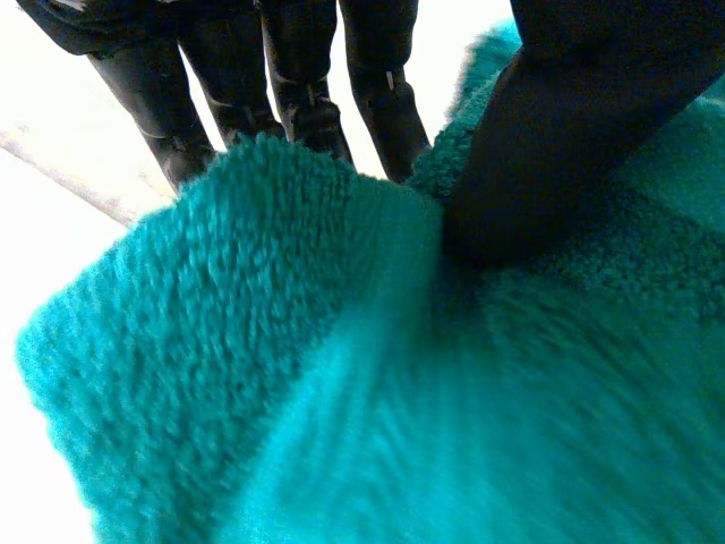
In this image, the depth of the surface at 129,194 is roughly 437 mm.
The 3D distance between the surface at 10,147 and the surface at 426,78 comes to 408 mm.
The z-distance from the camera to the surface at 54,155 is 428 mm.
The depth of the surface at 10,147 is 426 mm.
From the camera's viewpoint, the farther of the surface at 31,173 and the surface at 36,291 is the surface at 31,173.
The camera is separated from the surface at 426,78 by 430 mm.
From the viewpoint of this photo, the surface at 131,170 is 433 mm away.
